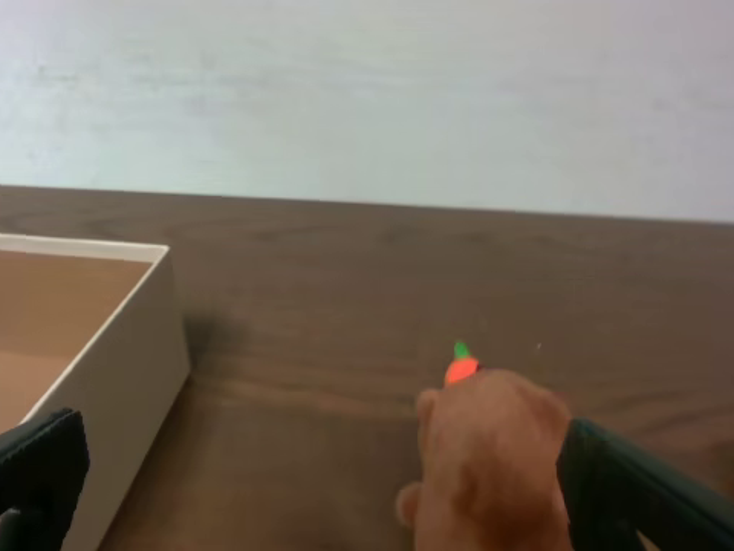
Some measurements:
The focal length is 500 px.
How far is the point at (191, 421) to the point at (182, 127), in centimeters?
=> 39.0
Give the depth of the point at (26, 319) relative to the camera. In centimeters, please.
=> 32.5
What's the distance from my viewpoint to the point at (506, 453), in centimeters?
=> 20.2
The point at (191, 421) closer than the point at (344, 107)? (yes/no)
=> yes
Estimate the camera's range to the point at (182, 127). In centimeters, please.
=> 56.7
